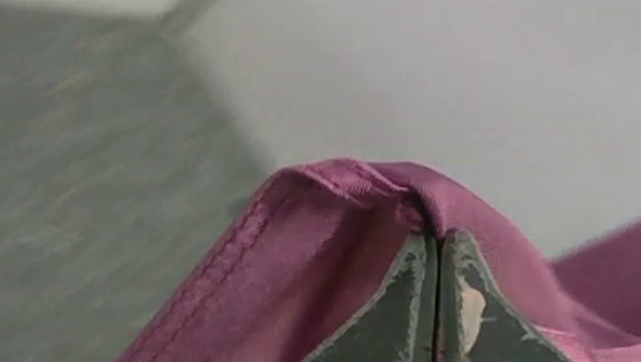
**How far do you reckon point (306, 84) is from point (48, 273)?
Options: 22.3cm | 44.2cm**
44.2cm

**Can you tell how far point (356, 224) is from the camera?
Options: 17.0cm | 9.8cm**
17.0cm

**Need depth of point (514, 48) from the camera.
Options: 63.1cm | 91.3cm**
91.3cm

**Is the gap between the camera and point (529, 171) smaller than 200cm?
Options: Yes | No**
Yes

